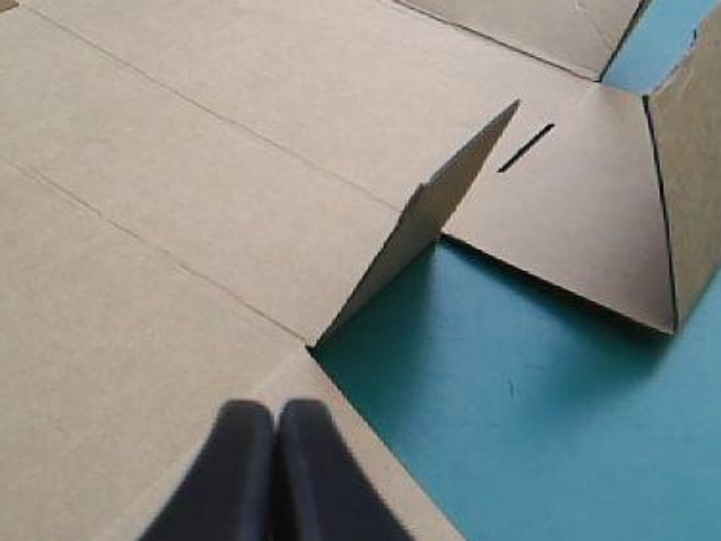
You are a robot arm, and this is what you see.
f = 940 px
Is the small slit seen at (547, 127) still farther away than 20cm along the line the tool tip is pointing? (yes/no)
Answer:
yes
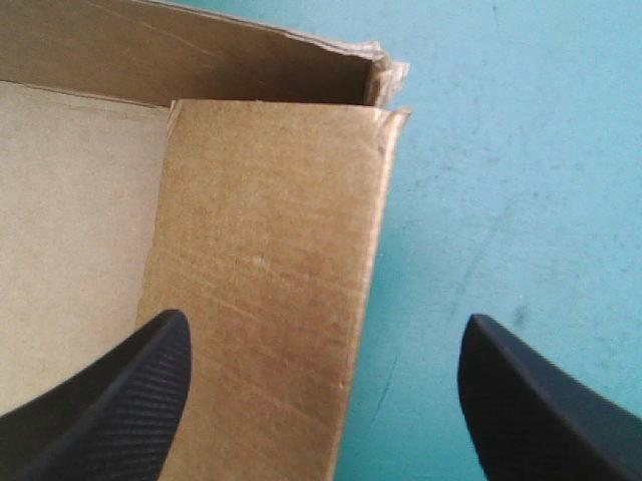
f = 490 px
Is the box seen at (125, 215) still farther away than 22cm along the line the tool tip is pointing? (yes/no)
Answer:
no
